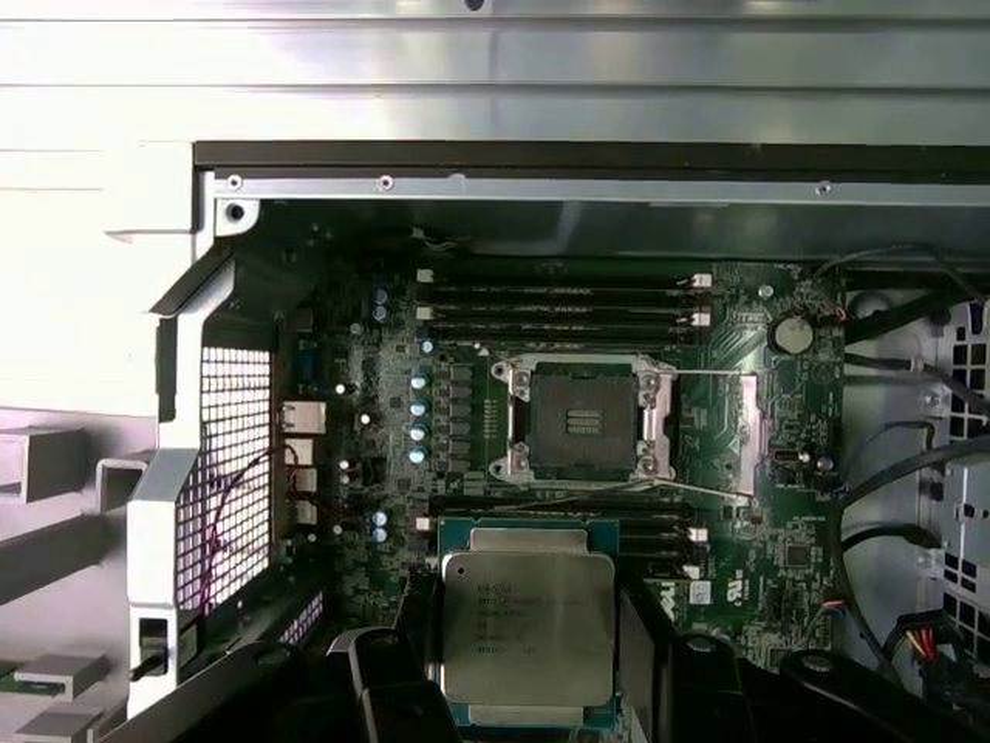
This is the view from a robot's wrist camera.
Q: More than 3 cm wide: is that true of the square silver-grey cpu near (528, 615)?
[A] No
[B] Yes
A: [B] Yes
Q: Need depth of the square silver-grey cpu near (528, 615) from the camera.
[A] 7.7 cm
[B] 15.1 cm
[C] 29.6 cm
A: [B] 15.1 cm
